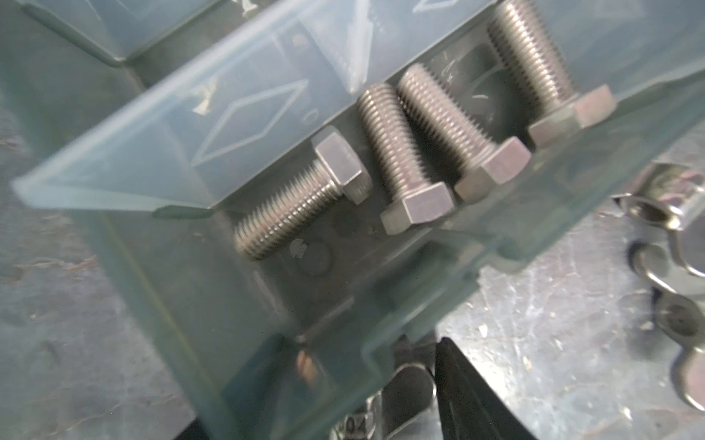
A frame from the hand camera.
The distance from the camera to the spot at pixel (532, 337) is 10.2 cm.
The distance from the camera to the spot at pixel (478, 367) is 10.1 cm.
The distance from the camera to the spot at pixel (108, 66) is 9.2 cm.
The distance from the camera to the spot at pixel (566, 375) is 10.2 cm.
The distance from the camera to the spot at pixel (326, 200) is 8.2 cm.
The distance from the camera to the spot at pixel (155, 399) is 9.6 cm.
